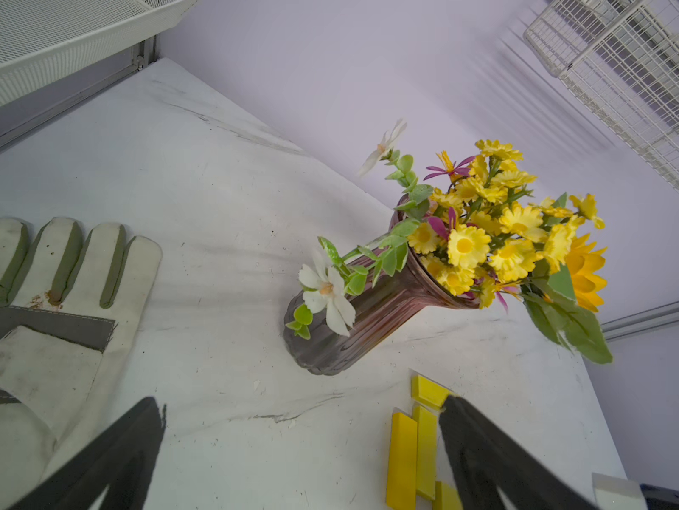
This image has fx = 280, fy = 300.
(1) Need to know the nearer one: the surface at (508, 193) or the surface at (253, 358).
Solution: I'd say the surface at (508, 193).
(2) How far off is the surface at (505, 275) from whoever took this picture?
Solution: Around 17.2 cm.
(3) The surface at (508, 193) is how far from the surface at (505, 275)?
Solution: 5.2 cm
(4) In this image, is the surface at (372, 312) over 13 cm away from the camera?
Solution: yes
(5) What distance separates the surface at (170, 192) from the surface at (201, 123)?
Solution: It comes to 15.5 cm.
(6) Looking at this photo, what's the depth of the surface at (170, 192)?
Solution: Roughly 35.9 cm from the viewpoint.
